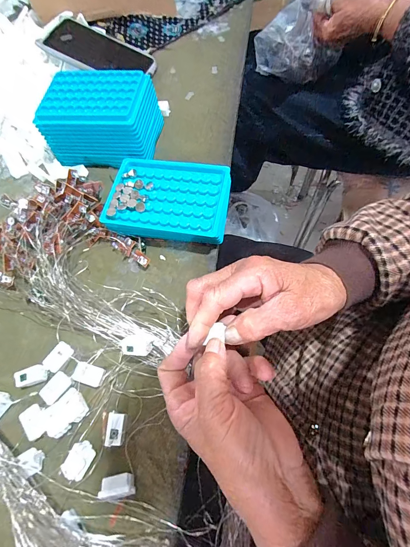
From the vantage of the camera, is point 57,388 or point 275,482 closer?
point 275,482

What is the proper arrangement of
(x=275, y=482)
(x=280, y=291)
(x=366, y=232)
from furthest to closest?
(x=366, y=232)
(x=280, y=291)
(x=275, y=482)

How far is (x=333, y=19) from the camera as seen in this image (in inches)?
17.89

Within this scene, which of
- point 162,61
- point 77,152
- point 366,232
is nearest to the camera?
point 366,232

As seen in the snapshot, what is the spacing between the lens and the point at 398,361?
0.691 ft

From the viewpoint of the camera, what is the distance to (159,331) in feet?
0.971

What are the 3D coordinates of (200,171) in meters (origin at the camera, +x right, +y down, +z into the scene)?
(-0.005, -0.120, 0.351)

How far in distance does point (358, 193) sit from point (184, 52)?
17.50 inches

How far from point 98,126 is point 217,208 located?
0.179m

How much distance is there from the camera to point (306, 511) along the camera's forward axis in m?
0.201

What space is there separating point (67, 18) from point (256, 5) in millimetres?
1048

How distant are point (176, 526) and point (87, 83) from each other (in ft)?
1.571

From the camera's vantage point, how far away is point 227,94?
44.7 cm

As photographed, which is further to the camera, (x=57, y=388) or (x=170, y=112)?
(x=170, y=112)

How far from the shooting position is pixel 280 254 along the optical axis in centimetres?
54.5

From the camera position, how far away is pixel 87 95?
0.365m

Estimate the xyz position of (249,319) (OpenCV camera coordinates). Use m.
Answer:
(0.034, 0.035, 0.230)

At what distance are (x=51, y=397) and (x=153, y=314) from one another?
0.120 meters

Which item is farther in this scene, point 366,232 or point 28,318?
point 28,318

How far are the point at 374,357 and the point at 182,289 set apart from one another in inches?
7.81

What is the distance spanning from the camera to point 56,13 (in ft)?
1.641

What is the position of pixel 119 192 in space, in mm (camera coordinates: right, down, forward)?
(-98, -93, 341)

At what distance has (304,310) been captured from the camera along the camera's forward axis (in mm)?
230
